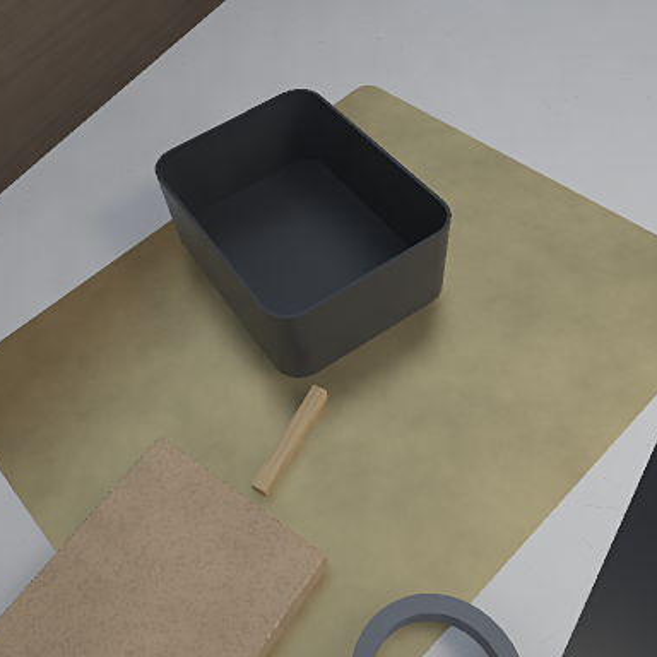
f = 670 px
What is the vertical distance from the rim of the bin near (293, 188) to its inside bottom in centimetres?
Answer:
7.8
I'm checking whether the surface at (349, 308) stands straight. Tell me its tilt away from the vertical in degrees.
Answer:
0
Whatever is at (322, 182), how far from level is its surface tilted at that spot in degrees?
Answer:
0
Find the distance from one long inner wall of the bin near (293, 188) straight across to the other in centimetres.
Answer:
15.5
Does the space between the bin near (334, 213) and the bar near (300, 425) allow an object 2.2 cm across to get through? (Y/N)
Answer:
N
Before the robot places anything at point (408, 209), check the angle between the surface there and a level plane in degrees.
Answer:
90
